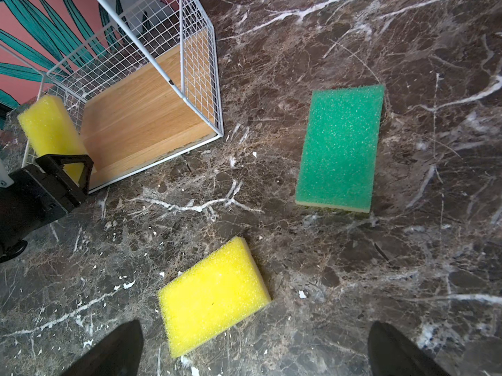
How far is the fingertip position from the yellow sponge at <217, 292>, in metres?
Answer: about 0.148 metres
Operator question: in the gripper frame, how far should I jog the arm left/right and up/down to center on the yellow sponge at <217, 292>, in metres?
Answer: 0.033 metres left; 0.093 metres down
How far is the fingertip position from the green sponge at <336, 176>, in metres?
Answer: about 0.165 metres
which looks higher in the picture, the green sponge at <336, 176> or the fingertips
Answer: the green sponge at <336, 176>
